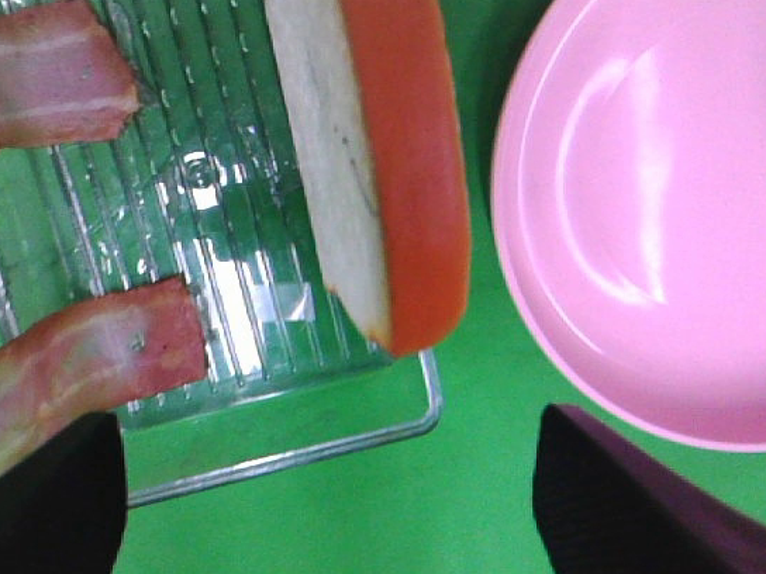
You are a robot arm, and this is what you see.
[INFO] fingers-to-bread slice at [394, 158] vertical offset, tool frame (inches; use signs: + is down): -1.9
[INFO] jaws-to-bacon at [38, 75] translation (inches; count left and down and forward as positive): [3.9, -2.0, 6.1]
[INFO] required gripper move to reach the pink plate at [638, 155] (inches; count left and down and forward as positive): [-4.7, -0.8, 6.3]
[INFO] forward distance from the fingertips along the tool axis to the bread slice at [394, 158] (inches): 0.6
